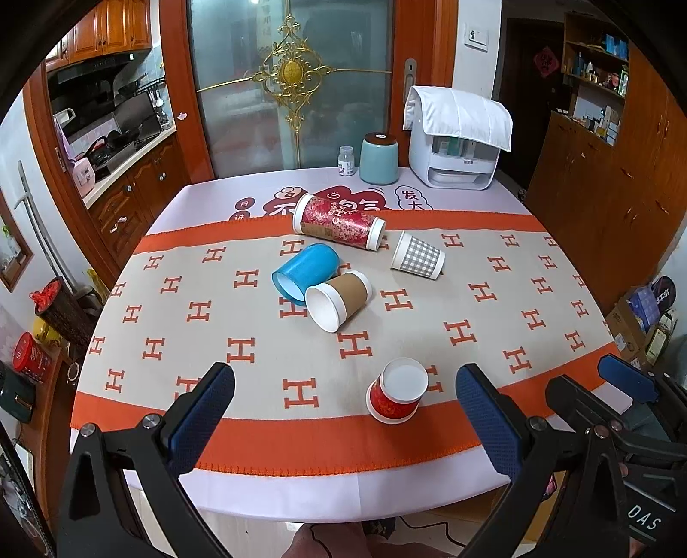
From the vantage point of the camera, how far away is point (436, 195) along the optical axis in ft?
2.189

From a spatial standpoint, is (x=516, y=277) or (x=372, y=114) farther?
(x=372, y=114)

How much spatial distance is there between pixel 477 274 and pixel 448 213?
0.214 m

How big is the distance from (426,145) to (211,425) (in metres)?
0.731

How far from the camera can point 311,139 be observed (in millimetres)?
749

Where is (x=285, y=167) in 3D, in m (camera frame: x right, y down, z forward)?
(-0.193, -0.422, 0.815)

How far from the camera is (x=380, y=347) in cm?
37.6

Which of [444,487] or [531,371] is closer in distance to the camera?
[444,487]

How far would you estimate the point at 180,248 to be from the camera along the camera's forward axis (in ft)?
1.721

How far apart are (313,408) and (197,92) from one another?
88.7 cm

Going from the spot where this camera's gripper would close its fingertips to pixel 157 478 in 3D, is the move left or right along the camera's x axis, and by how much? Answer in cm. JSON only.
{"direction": "left", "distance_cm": 4.9}

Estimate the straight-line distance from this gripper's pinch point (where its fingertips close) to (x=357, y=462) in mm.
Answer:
222

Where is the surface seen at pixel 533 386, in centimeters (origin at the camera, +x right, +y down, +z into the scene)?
(30.1, 15.1, 31.6)

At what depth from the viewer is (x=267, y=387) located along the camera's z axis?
0.334 metres

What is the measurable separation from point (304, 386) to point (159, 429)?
286 millimetres

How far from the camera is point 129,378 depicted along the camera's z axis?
31.9cm

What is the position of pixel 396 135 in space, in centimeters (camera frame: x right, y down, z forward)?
(17.4, -49.3, 72.2)

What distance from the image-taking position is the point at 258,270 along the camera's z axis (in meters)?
0.477

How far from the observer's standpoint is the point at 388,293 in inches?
17.39

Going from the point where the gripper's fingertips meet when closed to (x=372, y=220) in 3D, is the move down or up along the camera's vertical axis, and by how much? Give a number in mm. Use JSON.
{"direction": "up", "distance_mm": 164}

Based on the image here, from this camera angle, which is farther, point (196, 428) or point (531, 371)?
point (531, 371)

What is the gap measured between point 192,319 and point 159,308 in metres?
0.091

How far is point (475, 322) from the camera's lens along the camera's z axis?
0.400m

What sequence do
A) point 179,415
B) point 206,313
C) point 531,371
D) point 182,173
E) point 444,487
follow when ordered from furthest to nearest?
point 182,173 > point 206,313 > point 531,371 > point 444,487 > point 179,415

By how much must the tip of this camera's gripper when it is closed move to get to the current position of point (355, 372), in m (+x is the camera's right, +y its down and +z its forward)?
(0.019, 0.077, 0.220)

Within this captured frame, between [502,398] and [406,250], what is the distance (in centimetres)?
36.6

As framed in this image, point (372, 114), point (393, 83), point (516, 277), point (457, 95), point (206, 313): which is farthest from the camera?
point (372, 114)
